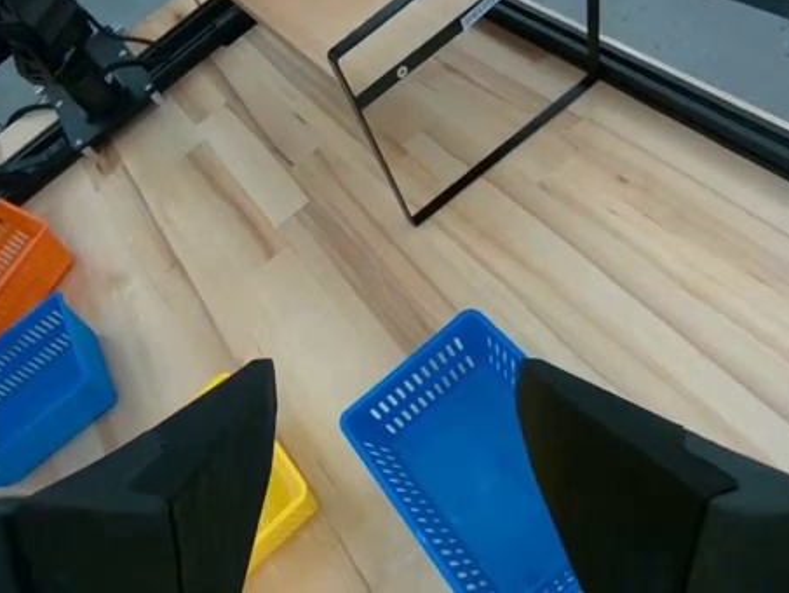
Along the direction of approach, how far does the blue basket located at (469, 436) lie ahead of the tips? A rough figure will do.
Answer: Around 22 centimetres.
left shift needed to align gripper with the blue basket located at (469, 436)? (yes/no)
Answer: No.
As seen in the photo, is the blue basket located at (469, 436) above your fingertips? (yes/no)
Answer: No.
